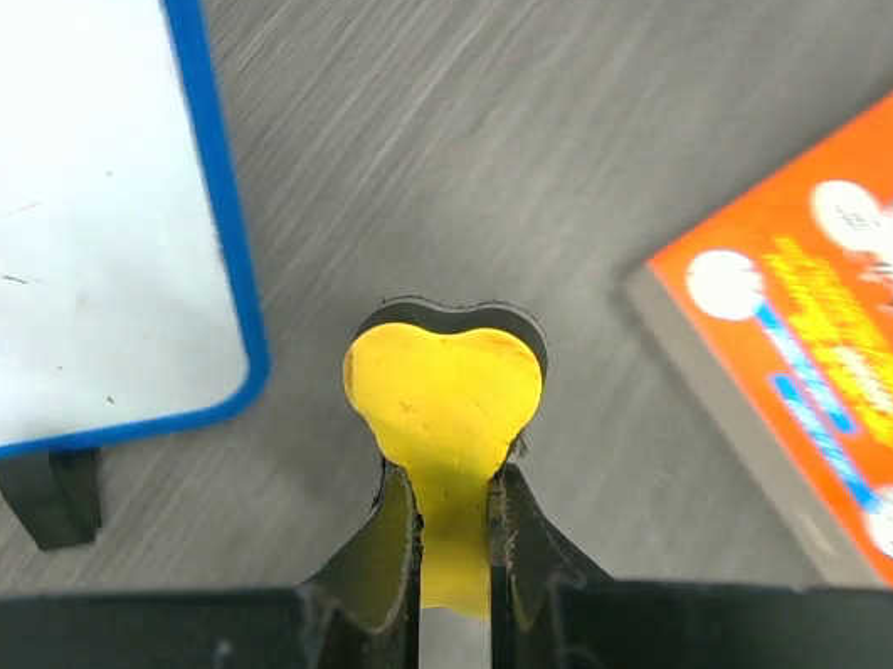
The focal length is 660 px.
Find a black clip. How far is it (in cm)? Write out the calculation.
Position in the image: (51, 495)
Opposite edges: (8, 503), (100, 497)
Apparent span = √((100 − 8)² + (503 − 497)²) = 92 px
True span ≈ 2.3 cm
Depth = focal length × true span ÷ apparent span = 660 × 2.3 ÷ 92 = 16.5 cm
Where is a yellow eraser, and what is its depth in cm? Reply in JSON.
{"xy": [443, 385], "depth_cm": 12.1}
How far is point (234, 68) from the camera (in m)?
0.212
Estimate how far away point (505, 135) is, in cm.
22.4
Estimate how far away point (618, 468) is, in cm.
21.2
